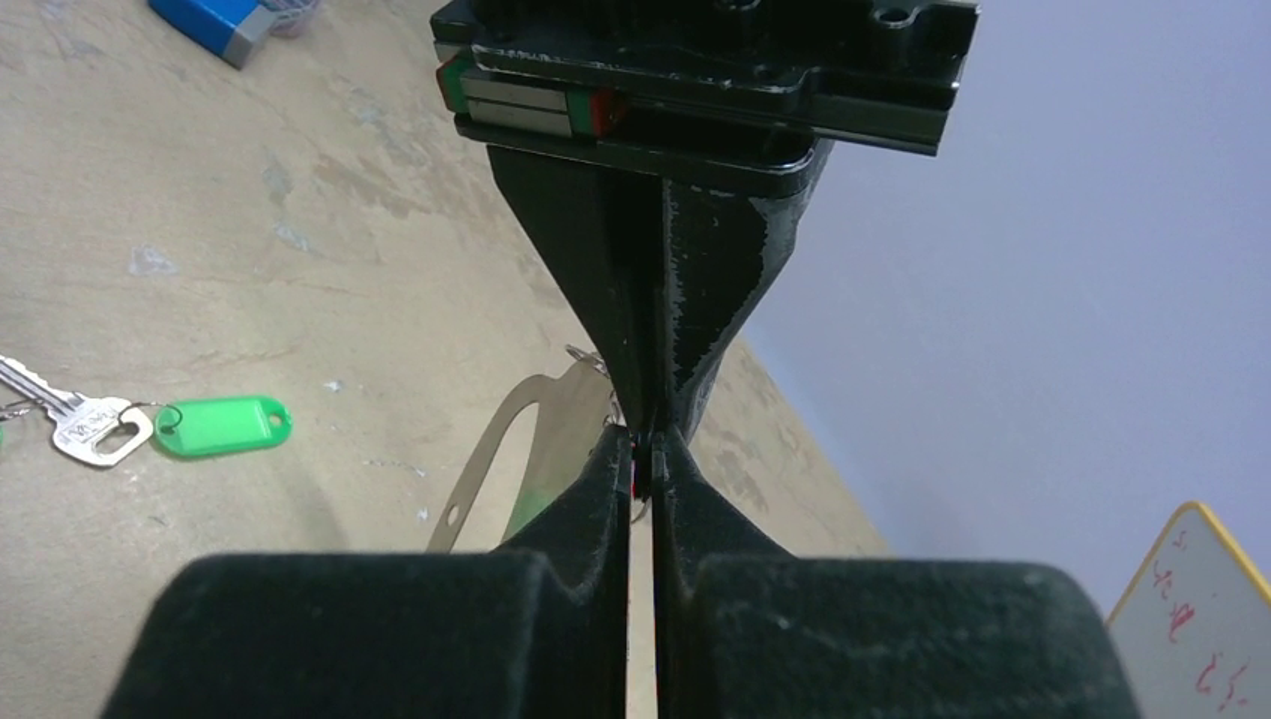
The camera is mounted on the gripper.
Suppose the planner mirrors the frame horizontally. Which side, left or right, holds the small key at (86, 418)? right
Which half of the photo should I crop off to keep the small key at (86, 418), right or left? right
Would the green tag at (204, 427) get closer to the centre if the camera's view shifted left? yes
